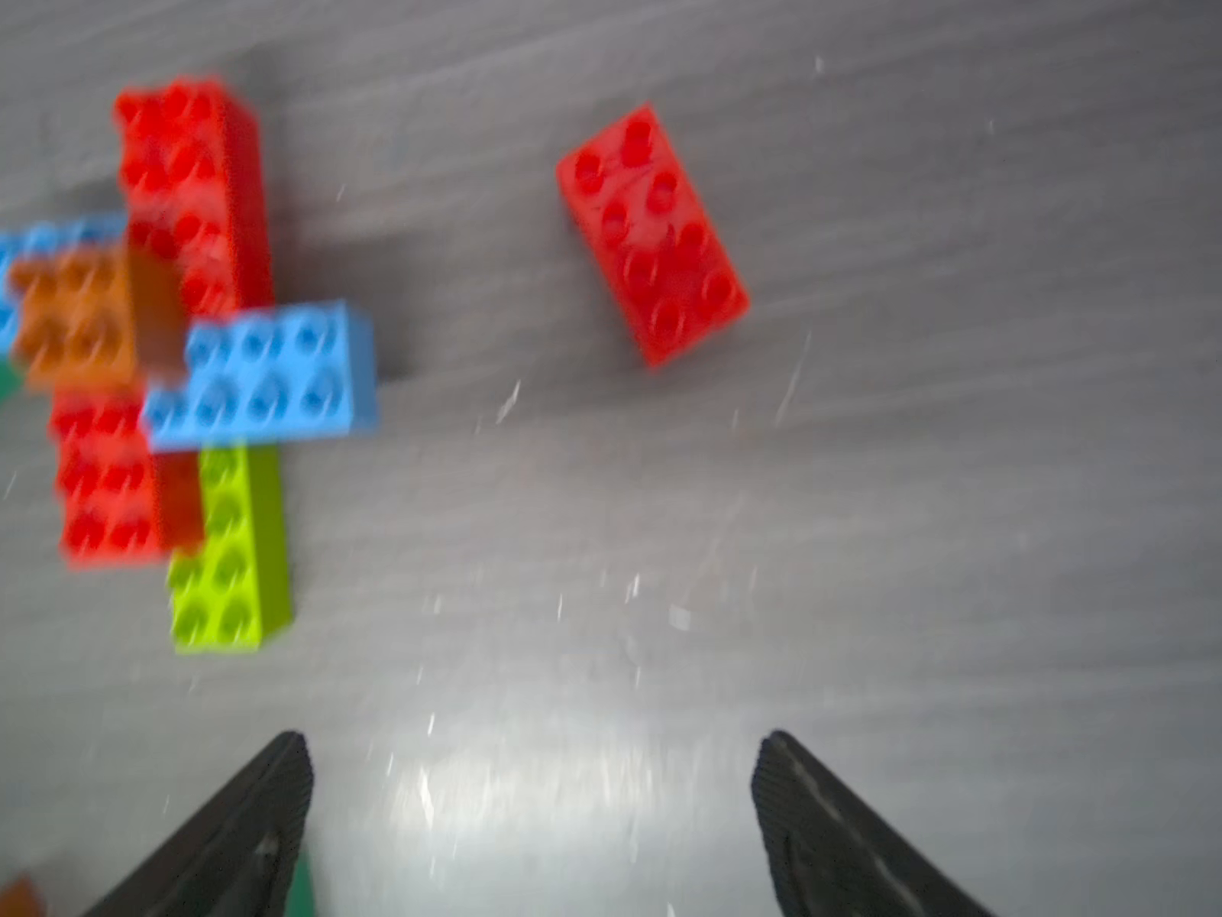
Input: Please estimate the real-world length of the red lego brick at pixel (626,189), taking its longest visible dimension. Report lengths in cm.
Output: Around 6.2 centimetres.
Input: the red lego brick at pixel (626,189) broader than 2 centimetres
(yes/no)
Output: Yes.
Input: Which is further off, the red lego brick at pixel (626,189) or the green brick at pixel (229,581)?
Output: The green brick.
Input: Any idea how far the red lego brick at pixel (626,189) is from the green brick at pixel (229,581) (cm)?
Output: Around 16.8 centimetres.
